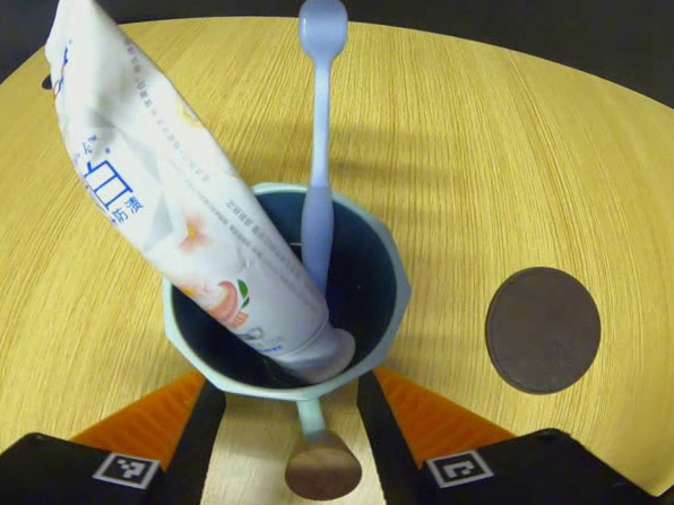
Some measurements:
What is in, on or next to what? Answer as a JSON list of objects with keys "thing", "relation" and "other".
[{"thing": "toothbrush", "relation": "in", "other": "cup"}, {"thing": "white tube", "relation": "in", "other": "cup"}, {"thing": "cup", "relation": "on", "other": "table"}, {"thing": "round coaster", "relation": "on", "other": "table"}, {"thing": "round coaster", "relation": "next to", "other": "cup"}]

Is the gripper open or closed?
Open, around the cup

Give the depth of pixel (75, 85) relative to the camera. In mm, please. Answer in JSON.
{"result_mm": 65}

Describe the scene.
A gripper with orange-lined fingers is at a pale green cup on a light wooden table. The cup holds a white tube with peach and flower pictures and a light blue toothbrush. A dark round coaster lies on the table to the right.

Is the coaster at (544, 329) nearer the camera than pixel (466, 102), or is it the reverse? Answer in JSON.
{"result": "coaster at (544, 329)"}

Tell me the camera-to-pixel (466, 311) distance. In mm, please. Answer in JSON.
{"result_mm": 202}

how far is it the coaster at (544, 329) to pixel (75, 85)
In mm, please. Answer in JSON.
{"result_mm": 257}

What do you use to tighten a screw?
A screwdriver

